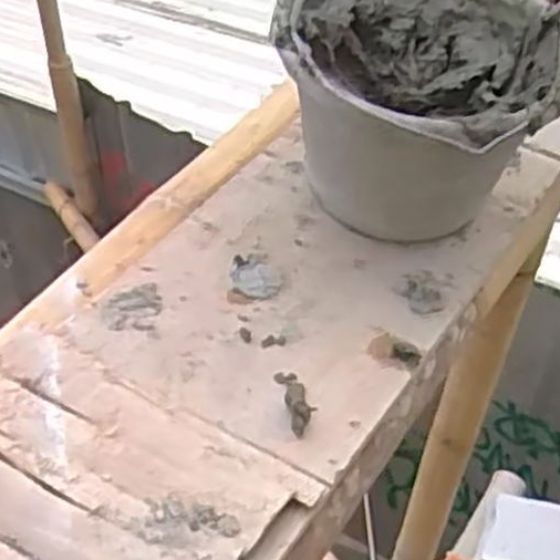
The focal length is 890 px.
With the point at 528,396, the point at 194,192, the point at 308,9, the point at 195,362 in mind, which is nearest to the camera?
the point at 195,362

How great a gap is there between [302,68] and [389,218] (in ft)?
0.531

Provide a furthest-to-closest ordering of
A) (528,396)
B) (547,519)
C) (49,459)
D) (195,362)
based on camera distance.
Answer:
(528,396), (547,519), (195,362), (49,459)

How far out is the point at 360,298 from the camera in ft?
2.324

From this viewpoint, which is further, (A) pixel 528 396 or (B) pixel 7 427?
(A) pixel 528 396

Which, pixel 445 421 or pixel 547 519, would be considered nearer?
pixel 445 421

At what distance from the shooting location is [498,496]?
2248 millimetres

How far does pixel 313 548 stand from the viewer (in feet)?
1.918

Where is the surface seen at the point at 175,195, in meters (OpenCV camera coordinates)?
(-0.096, -0.077, 0.818)

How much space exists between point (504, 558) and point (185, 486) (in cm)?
184.3

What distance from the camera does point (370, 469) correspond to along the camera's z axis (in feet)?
2.095

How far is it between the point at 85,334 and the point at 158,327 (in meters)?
0.055

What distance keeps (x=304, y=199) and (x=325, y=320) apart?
0.471ft

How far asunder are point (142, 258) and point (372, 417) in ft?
0.796

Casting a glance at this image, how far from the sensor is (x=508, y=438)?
2740 mm

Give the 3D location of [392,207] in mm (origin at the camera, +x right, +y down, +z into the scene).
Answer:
(93, -60, 728)

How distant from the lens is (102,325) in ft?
2.214

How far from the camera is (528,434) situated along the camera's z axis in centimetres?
270.4

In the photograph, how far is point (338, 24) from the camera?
74.1 cm

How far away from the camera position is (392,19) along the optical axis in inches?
29.88

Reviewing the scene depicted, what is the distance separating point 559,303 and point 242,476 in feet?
6.371

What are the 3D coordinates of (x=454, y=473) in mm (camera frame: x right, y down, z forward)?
(365, 404, 1832)

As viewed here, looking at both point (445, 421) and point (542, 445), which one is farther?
point (542, 445)
